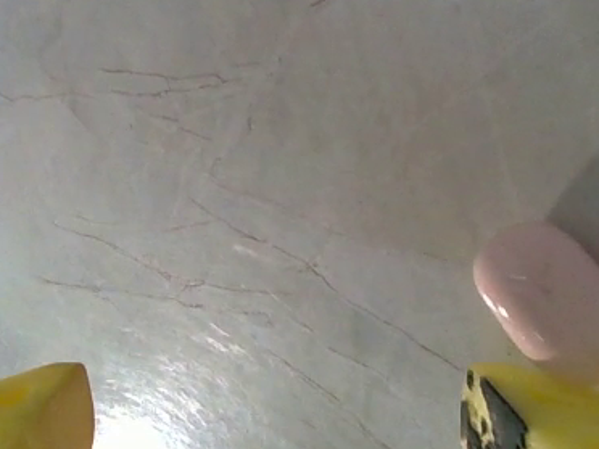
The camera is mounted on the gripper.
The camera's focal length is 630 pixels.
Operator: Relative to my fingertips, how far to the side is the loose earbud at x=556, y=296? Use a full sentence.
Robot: The TCP must translate sideways to align with the loose earbud at x=556, y=296, by 3.8 cm to the right.
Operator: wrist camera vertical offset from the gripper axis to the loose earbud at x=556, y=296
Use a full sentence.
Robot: In end-effector coordinates, the vertical delta from the gripper's pointing axis to the loose earbud at x=556, y=296 is 1.8 cm up.
